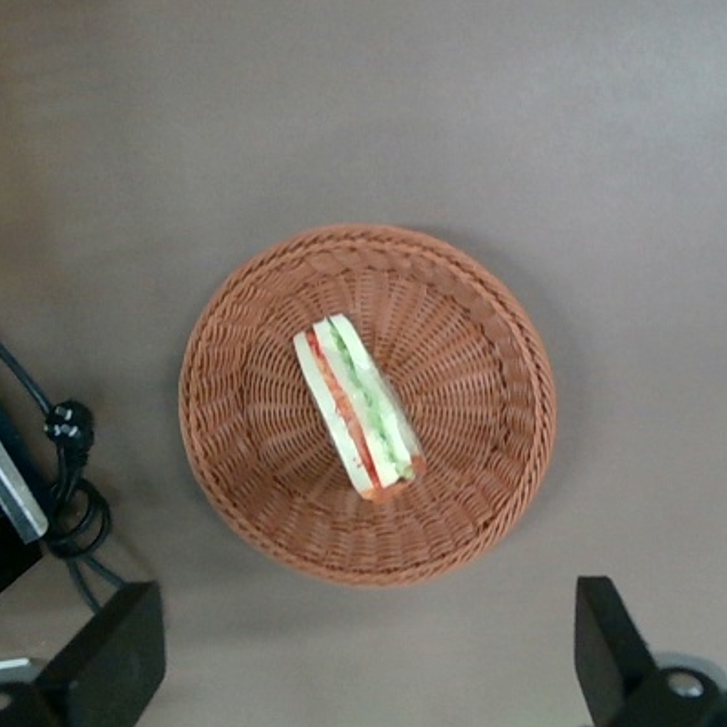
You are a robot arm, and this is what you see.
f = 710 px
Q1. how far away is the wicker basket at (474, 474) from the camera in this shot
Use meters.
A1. I'd estimate 0.600 m.

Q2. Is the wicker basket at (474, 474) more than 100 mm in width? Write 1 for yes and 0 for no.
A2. 1

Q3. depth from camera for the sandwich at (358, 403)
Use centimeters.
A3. Somewhere near 51.2 cm.

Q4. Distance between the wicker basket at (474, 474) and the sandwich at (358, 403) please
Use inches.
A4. I'd say 5.5 in.

